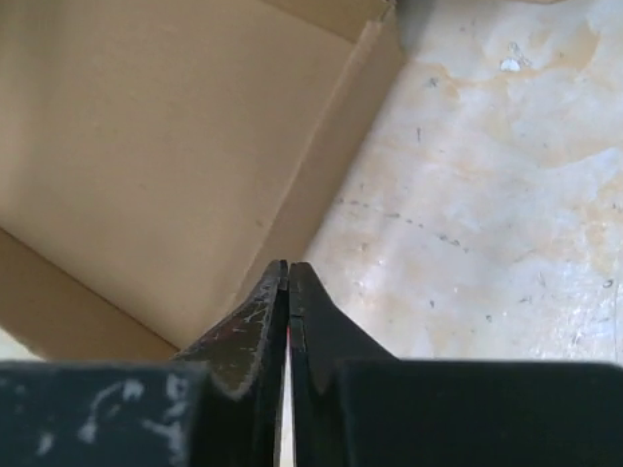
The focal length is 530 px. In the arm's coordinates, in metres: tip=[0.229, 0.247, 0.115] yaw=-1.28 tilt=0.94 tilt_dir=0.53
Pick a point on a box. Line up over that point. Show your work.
Box: at (131, 80)
Where the gripper would land: (352, 260)
Gap right in the image: about -0.117 m
Gap up in the image: about 0.091 m
Image right, in the arm's axes = (cos(yaw), sin(yaw)) = (cos(-1.28), sin(-1.28)) = (0.287, -0.958)
Image up, in the arm's axes = (-sin(yaw), cos(yaw)) = (0.958, 0.287)
Move = gap right * image right + gap up * image up = -0.117 * (0.287, -0.958) + 0.091 * (0.958, 0.287) = (0.054, 0.138) m
Target = tip + move = (0.229, 0.247) + (0.054, 0.138) = (0.283, 0.385) m
Distance to move = sqrt(0.054^2 + 0.138^2) = 0.148 m
Lined up before the move (within 0.02 m)? 0.148 >= 0.02, so no
